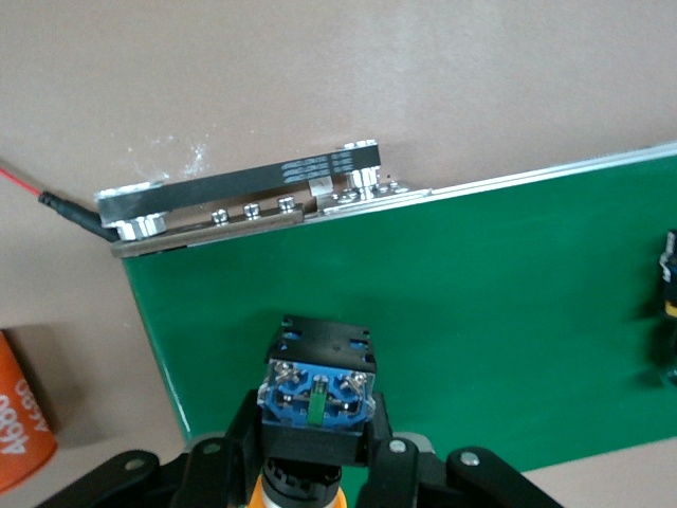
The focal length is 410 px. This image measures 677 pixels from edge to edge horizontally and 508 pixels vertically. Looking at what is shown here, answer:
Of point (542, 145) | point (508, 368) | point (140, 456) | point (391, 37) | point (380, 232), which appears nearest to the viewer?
point (140, 456)

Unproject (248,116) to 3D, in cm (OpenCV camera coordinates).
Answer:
(-5.0, -7.6, 22.0)

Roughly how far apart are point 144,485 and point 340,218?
4.36 inches

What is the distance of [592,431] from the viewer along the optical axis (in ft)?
0.674

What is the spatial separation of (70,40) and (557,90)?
26.1 cm

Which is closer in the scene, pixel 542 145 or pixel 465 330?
pixel 465 330

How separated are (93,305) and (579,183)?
0.863 ft

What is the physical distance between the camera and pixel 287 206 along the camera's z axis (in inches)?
6.88

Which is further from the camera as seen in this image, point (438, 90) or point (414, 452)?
point (438, 90)

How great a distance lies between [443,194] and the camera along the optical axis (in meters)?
0.171

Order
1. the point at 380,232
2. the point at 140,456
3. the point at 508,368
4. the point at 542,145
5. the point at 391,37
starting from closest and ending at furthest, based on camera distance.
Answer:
the point at 140,456, the point at 380,232, the point at 508,368, the point at 391,37, the point at 542,145

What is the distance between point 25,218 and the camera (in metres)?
0.223

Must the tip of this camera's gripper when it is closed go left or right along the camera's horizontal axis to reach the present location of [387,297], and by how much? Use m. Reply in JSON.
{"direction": "right", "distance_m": 0.030}

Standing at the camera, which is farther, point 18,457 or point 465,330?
point 18,457

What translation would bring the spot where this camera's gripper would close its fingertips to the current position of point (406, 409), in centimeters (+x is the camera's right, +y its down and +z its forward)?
(4.1, 0.9, 3.0)

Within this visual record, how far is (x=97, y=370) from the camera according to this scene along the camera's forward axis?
0.251 meters

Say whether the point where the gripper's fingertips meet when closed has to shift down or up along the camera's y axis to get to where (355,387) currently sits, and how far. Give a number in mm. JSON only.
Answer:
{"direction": "up", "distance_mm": 21}

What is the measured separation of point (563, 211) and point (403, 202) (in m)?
0.071

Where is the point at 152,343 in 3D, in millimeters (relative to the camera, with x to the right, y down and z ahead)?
(-84, 38, 181)

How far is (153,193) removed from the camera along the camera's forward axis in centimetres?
16.4

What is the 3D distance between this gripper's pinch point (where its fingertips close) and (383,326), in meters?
0.047

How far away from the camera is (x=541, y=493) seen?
0.311 ft

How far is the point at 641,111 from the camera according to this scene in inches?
9.45

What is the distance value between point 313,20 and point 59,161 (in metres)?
0.154

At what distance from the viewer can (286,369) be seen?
0.429ft

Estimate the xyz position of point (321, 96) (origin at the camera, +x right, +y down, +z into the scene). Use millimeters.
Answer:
(-11, -87, 221)

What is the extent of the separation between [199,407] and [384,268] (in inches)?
4.20
